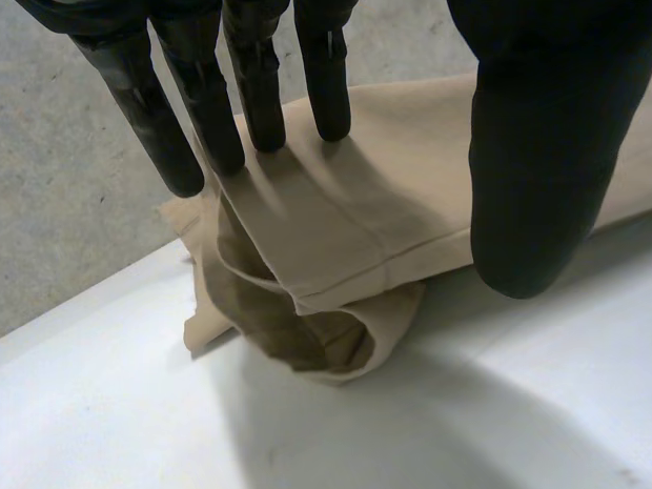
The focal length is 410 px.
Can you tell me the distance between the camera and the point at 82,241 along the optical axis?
57.6 cm

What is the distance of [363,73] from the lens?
0.696 m

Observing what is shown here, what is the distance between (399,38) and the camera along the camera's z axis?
71.0 centimetres

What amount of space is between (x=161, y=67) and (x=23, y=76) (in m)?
0.165

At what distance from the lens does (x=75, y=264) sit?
57.8cm

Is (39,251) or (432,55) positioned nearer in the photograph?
(39,251)

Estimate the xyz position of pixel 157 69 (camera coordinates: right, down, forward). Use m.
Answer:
(-0.235, -0.244, 0.572)

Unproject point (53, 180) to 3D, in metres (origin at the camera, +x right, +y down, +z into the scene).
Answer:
(-0.366, -0.086, 0.549)

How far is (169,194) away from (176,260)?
13.6cm

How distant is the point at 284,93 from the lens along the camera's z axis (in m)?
0.650

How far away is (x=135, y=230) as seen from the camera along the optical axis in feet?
1.971

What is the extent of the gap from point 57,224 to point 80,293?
10.0 cm

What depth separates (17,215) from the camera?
21.26 inches

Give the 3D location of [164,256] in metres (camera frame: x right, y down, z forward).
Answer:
(-0.222, 0.016, 0.565)

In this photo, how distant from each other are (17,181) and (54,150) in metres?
0.060

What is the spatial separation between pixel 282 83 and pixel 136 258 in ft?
1.140

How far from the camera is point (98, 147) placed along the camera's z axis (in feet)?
1.846

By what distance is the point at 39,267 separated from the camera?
56.1 cm

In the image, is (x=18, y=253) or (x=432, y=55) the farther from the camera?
(x=432, y=55)

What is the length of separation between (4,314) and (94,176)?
22.3cm
